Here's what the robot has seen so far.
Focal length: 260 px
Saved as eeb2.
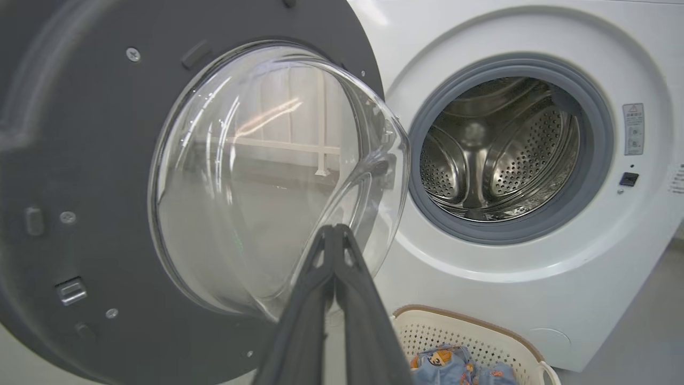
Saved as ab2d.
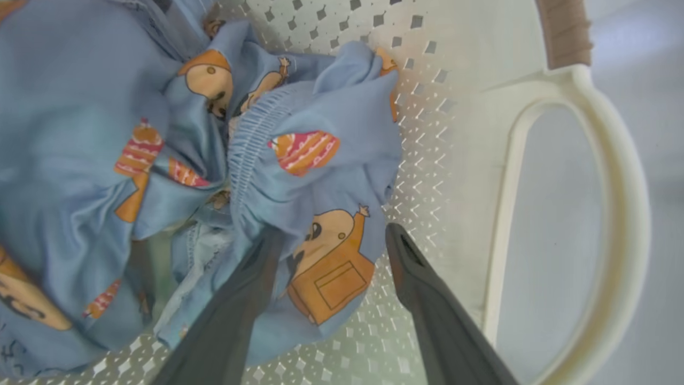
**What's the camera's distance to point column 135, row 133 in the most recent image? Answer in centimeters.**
8.4 cm.

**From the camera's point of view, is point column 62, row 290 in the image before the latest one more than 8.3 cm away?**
yes

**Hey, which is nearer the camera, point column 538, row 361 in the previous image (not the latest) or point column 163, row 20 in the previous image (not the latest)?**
Point column 163, row 20 in the previous image (not the latest) is the nearer one.

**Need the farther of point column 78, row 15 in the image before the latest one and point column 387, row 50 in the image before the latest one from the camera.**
My answer is point column 387, row 50 in the image before the latest one.

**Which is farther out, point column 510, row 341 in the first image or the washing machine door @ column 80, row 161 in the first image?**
Point column 510, row 341 in the first image lies farther out.

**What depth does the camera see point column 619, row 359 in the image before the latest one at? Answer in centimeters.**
58.0 cm or so.

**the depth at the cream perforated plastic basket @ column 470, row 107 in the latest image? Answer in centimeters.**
About 9.7 cm.

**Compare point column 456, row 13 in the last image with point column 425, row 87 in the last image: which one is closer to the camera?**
Point column 456, row 13 in the last image is closer.

